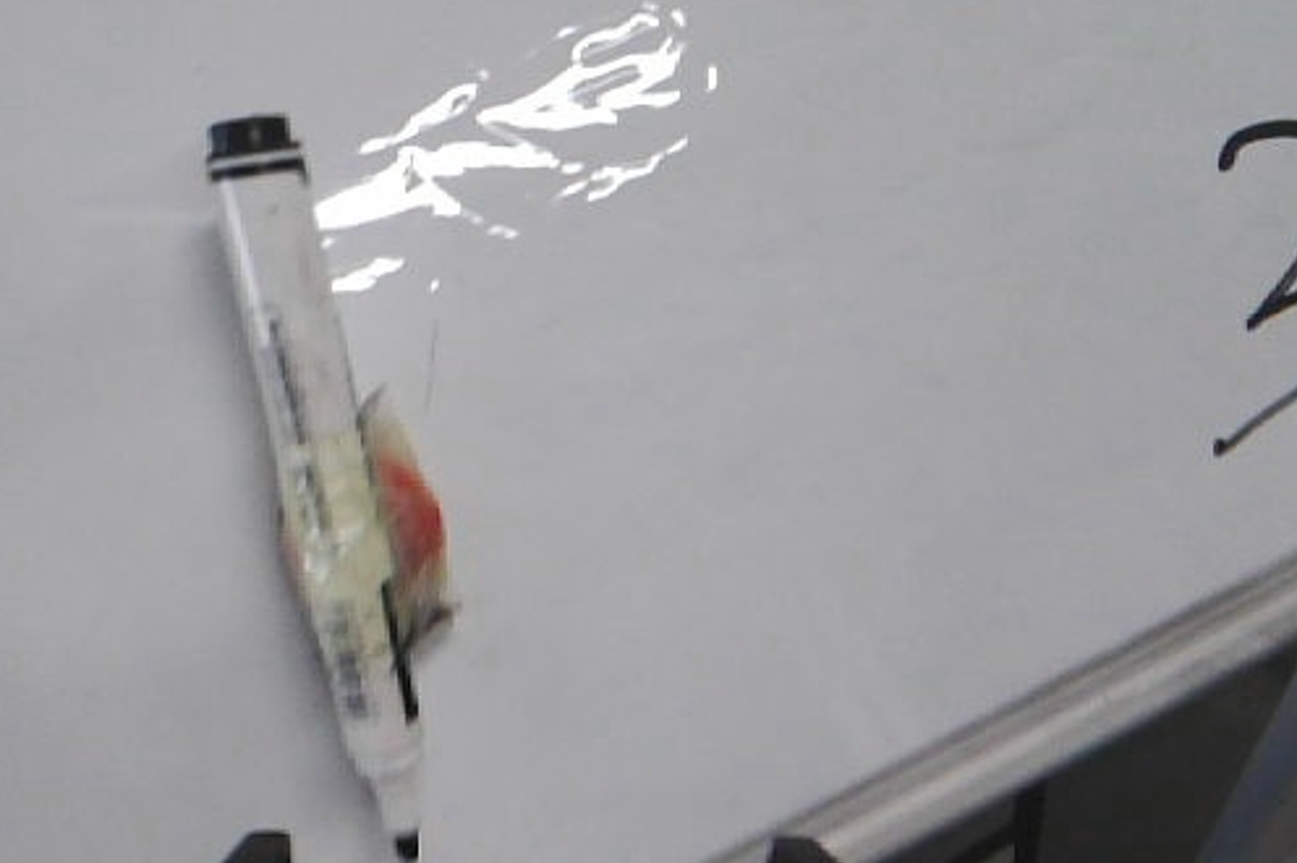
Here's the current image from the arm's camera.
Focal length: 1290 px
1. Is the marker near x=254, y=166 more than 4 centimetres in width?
nope
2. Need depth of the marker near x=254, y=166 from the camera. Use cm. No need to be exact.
20 centimetres
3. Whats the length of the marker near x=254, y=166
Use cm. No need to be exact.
13 centimetres
